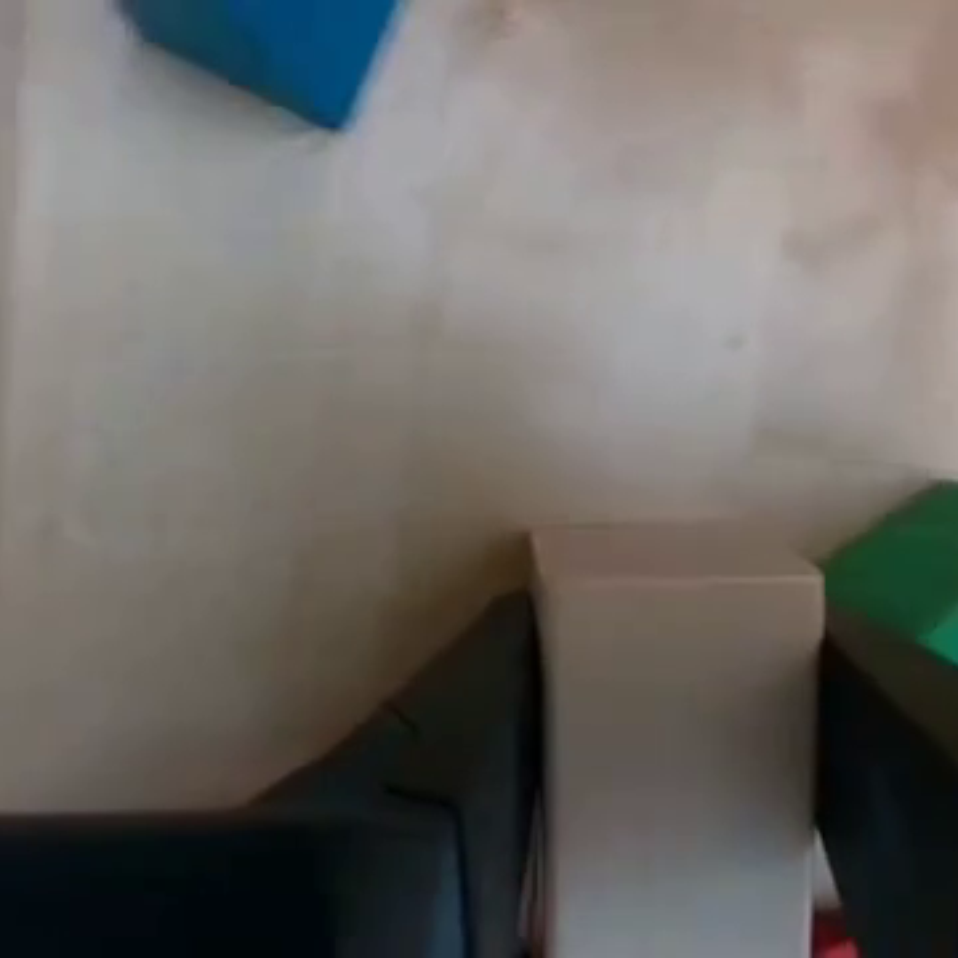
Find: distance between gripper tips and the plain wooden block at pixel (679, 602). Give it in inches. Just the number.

1.0

